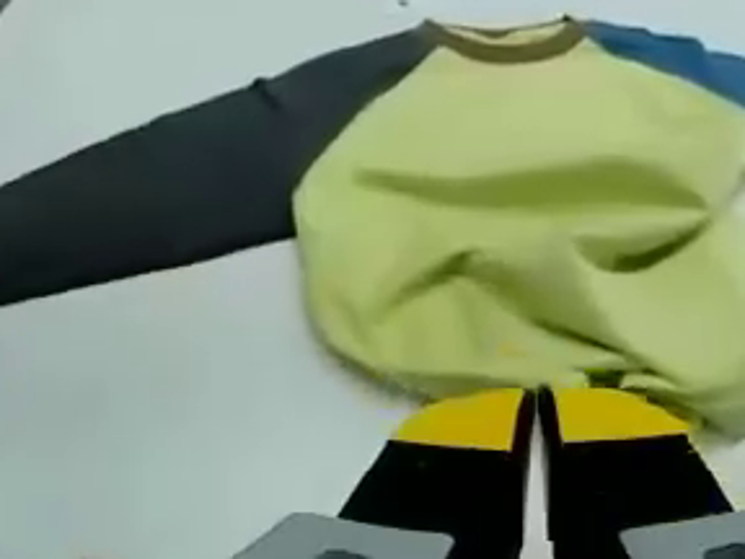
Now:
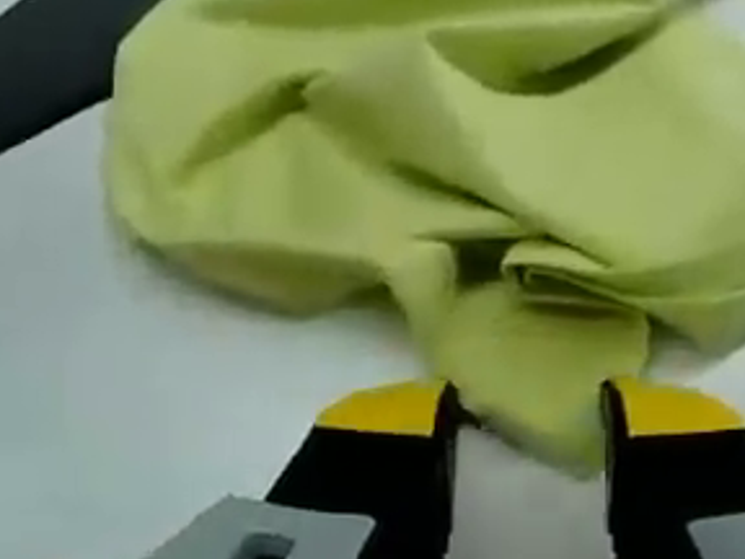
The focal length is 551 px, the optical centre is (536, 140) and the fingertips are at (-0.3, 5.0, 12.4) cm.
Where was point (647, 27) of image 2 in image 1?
[702, 224]
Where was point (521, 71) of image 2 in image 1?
[619, 256]
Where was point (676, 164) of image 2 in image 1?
[719, 323]
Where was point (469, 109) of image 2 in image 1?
[590, 285]
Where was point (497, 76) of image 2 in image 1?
[604, 259]
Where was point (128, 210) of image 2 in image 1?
[342, 343]
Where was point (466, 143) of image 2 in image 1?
[592, 309]
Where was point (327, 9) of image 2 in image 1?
[466, 192]
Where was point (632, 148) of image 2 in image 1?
[692, 312]
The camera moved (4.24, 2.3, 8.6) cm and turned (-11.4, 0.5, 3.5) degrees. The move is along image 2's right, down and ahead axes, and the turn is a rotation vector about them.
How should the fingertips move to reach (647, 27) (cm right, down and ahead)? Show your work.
Match in image 1: (702, 224)
Lens distortion: too large to triangulate
Depth by eye: about 18.7 cm
Right of the camera = (x - centre x) * depth / focal length = (647 - 536) * 18.7 / 551 = 3.8 cm
Down from the camera = (y - centre y) * depth / focal length = (27 - 140) * 18.7 / 551 = -3.8 cm
Offset = (right, down, depth) - fingertips = (3.8, -3.8, 18.7) - (-0.3, 5.0, 12.4) = (4.1, -8.8, 6.3) cm
If I closed now, would that point be between the fingertips? no
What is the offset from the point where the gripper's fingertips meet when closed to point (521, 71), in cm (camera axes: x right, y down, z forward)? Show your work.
Match in image 1: (619, 256)
Lens distortion: small
With the camera's turn undone = (619, 256) rotated by (11.4, -0.5, -3.5) degrees = (616, 140)
Shift in x = 616 - 521 = 95 px
Pixels from centre = 616 - 536 = 80 px
Depth = (focal length * move right - pixels from centre * move ahead) / shift = (551 * 4.24 - 80 * 8.6) / 95 = (2336.24 - 688) / 95 = 1648.24 / 95 = 17.3 cm
Right of the camera = (x - centre x) * depth / focal length = (521 - 536) * 17.3 / 551 = -0.5 cm
Down from the camera = (y - centre y) * depth / focal length = (71 - 140) * 17.3 / 551 = -2.2 cm
Offset = (right, down, depth) - fingertips = (-0.5, -2.2, 17.3) - (-0.3, 5.0, 12.4) = (-0.2, -7.2, 4.9) cm
If I closed now, would that point be between the fingertips? no
